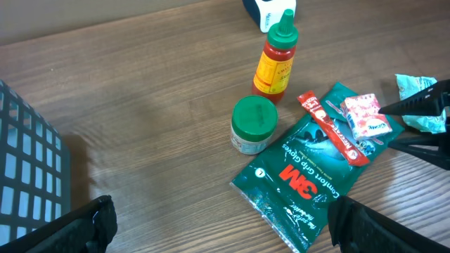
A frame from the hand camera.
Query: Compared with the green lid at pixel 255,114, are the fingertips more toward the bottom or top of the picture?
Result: bottom
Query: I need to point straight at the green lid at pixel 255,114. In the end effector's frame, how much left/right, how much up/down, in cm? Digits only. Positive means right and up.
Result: 4.3, -5.6
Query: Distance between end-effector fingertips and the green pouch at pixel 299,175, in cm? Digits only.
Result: 28.8
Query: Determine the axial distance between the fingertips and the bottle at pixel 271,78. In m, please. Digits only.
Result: 0.284
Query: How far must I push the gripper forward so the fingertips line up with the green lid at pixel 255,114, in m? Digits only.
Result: 0.230
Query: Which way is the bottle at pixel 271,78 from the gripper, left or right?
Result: right
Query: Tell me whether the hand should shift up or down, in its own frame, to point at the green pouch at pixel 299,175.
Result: down
